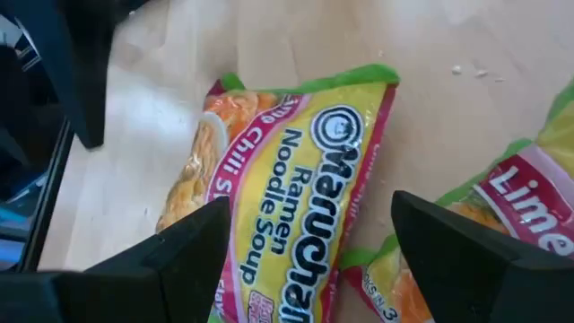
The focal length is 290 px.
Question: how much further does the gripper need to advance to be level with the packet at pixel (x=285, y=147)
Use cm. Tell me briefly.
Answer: Estimated 3 centimetres.

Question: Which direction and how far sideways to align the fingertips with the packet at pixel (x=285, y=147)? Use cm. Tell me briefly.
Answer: 1 centimetre to the left, approximately.

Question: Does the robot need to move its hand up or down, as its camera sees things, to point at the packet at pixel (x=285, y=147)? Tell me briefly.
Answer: Needs to go up.

